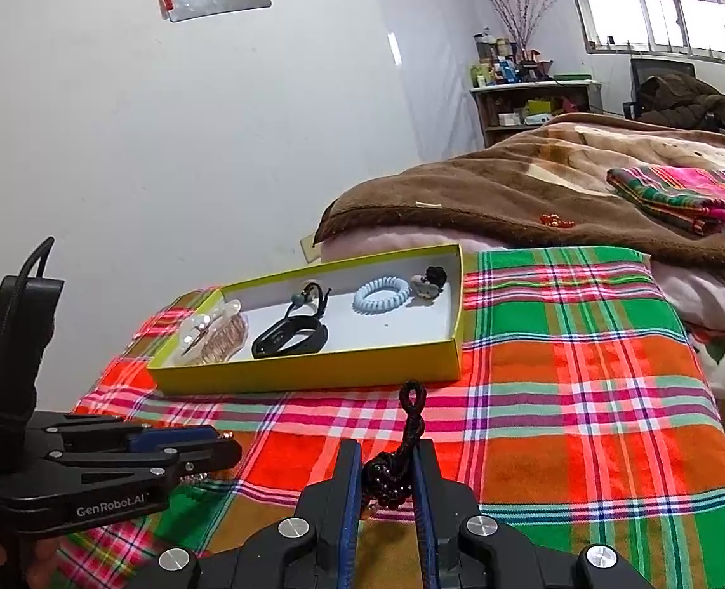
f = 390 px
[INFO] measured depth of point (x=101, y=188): 83.8 cm
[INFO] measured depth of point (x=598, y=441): 16.5 cm
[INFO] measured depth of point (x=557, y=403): 19.8 cm
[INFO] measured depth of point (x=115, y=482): 12.2 cm
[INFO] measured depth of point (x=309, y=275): 40.7 cm
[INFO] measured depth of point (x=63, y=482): 10.8 cm
